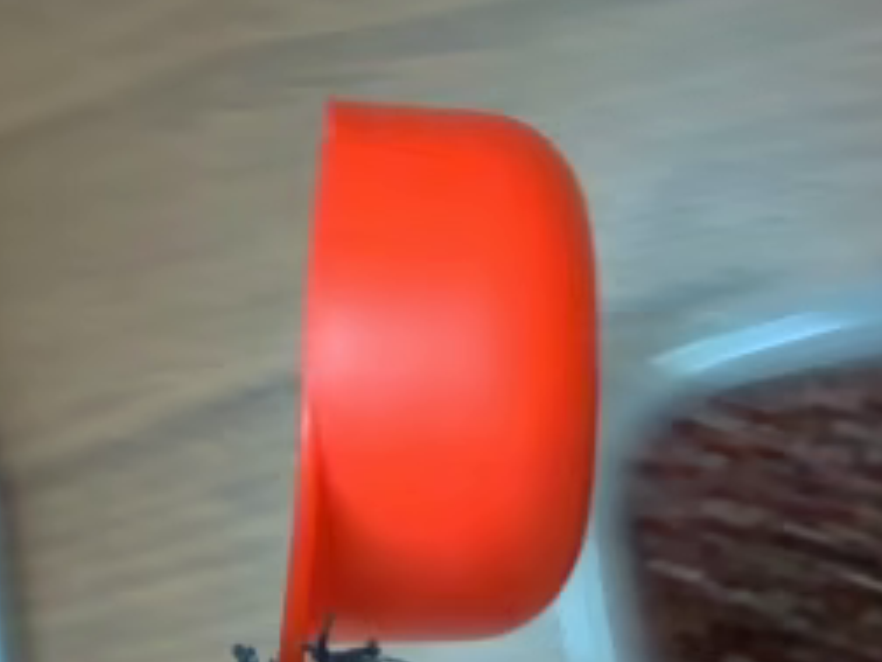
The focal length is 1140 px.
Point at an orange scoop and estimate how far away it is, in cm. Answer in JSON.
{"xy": [449, 278], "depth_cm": 10.8}
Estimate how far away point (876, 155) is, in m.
0.294
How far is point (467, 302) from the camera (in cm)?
10.7
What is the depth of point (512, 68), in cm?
32.8
